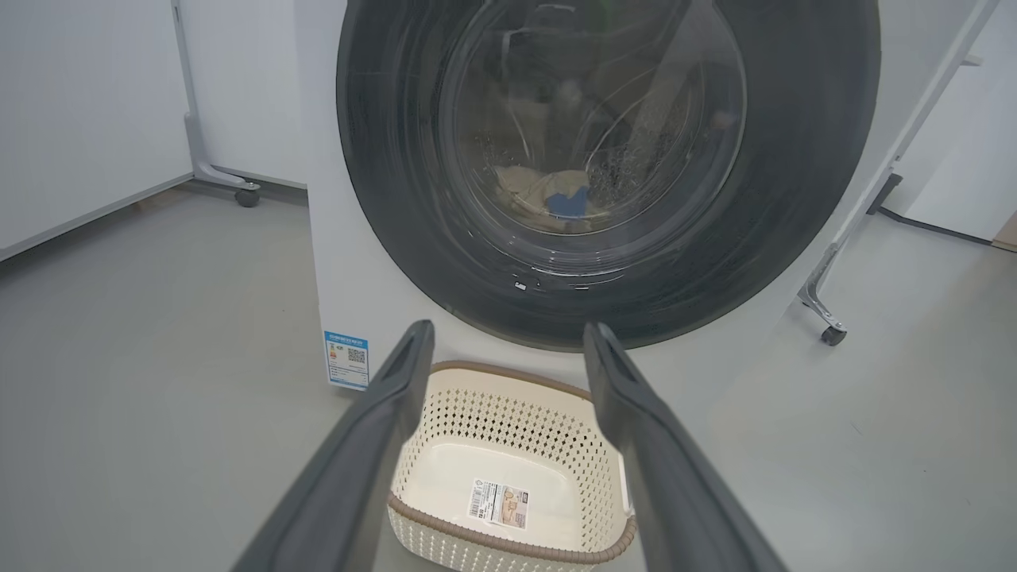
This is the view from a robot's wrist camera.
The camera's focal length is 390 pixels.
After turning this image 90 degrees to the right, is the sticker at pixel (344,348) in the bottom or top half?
Top.

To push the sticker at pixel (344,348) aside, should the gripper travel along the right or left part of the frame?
Left.

